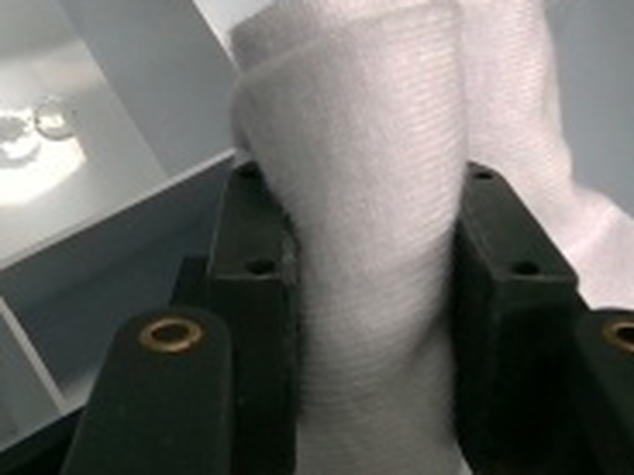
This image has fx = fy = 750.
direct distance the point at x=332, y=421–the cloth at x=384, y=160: 3 cm
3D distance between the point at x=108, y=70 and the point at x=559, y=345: 21 cm
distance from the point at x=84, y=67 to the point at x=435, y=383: 21 cm
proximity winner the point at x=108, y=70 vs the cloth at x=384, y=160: the cloth at x=384, y=160
